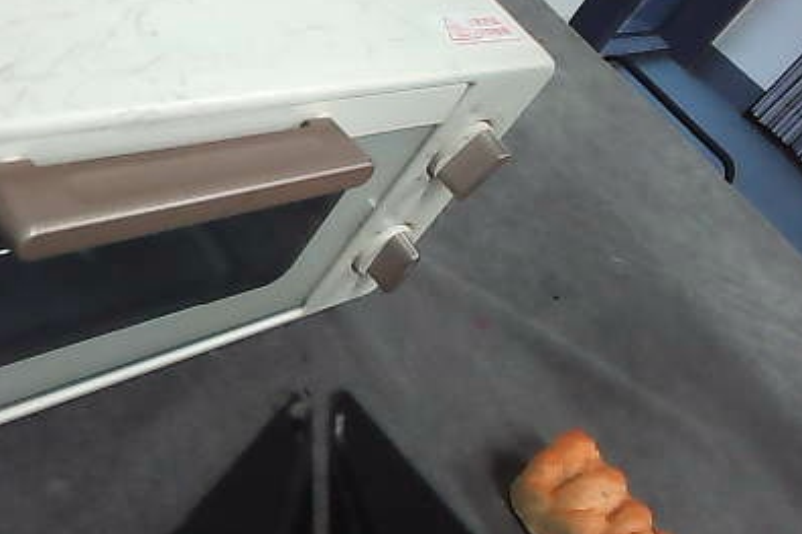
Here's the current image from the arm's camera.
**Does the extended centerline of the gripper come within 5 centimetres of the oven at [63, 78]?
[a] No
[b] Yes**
a

